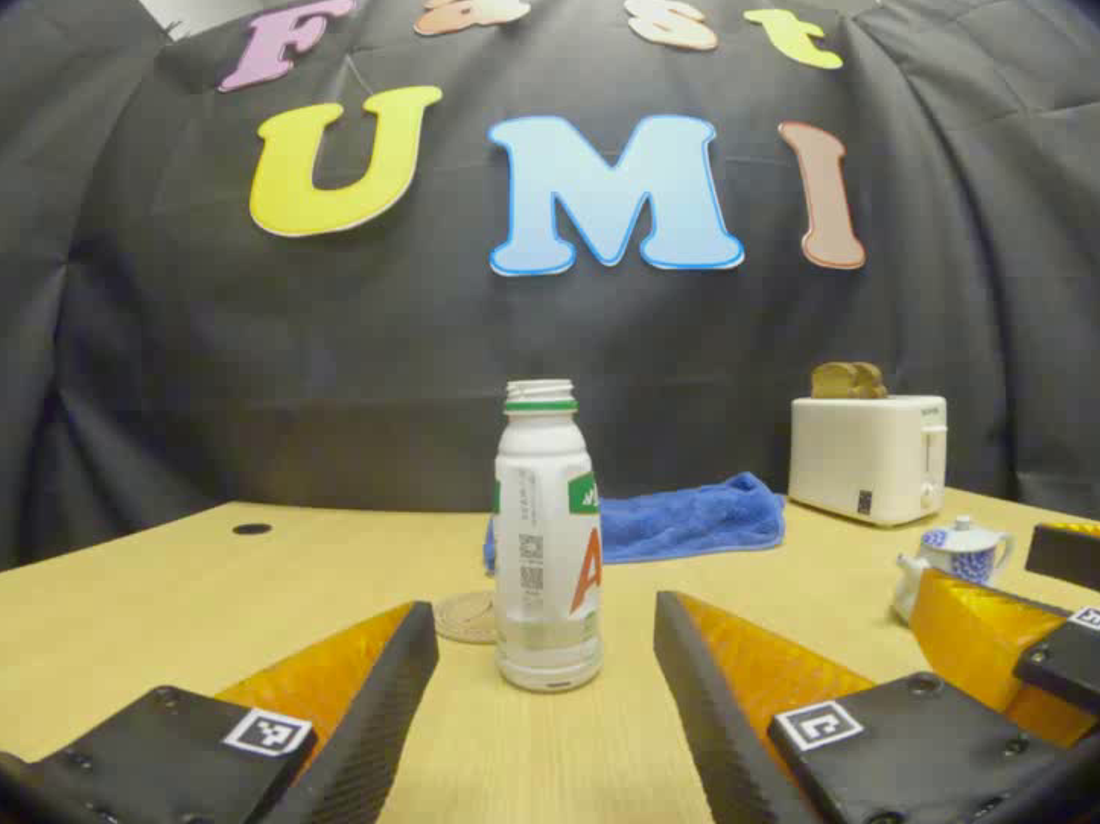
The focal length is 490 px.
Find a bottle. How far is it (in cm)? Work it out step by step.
Location: (540, 505)
Opposite edges: (495, 535), (600, 535)
Size in the image = 600 - 495 = 105 px
Real size ≈ 5.5 cm
Depth = focal length * real size / size in the image = 490 * 5.5 / 105 = 25.7 cm
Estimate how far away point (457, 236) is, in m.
0.672
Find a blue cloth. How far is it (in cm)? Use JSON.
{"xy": [717, 517], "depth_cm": 50.1}
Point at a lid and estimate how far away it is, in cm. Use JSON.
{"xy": [534, 396], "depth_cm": 24.5}
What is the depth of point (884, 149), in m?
0.699
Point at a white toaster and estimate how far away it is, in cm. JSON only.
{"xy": [866, 459], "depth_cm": 46.8}
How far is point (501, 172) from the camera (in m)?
0.677
